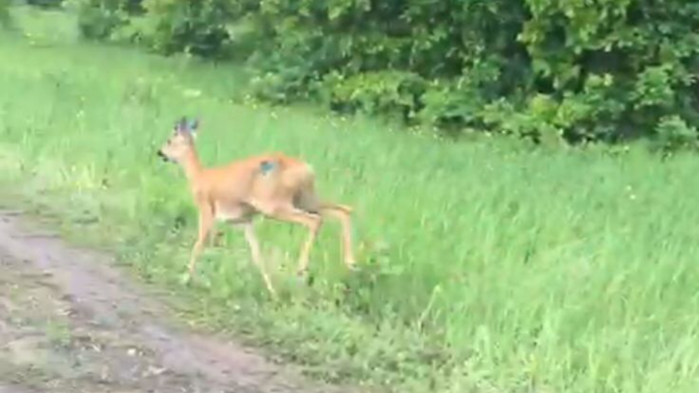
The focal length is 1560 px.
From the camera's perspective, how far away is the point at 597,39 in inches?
627

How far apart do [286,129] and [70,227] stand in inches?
187

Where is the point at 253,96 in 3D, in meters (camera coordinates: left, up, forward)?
(1.15, 1.20, 18.67)

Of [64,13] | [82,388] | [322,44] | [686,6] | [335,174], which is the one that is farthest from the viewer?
[64,13]

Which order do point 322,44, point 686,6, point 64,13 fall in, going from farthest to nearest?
point 64,13 → point 322,44 → point 686,6

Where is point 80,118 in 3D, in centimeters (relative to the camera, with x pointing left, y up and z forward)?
(238, 69, 1377)

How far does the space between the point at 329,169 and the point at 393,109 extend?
5.95 meters

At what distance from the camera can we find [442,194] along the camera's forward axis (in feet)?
34.9

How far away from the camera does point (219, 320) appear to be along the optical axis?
783 centimetres

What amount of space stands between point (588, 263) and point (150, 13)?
15.8 metres

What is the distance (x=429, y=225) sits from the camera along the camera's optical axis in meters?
9.29

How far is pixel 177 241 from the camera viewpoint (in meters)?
9.42

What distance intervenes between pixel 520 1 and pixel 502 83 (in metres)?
0.94

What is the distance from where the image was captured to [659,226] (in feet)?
32.8

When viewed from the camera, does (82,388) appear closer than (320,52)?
Yes

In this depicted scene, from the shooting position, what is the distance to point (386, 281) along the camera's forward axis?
8.13 m

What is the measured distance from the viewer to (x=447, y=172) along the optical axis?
12.4m

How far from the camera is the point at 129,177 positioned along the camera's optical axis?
11.0m

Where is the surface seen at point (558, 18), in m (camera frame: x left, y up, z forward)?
(-2.17, 1.84, 16.14)

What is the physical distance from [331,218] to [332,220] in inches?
6.8

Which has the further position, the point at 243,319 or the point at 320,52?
the point at 320,52

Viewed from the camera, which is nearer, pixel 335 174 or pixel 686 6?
pixel 335 174

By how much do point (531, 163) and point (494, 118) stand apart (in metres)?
2.69
